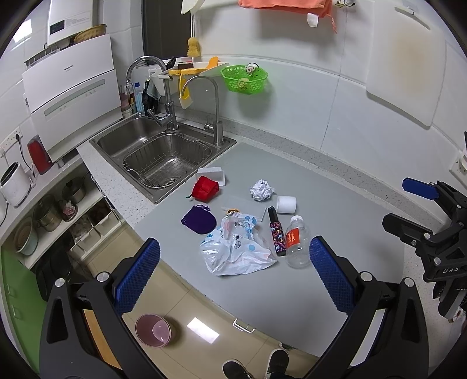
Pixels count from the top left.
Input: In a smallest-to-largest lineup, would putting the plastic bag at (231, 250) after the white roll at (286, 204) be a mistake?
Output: no
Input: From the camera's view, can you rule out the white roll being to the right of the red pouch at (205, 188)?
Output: no
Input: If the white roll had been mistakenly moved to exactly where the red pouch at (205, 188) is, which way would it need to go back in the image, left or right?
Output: right
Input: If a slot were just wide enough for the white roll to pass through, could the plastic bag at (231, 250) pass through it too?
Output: no
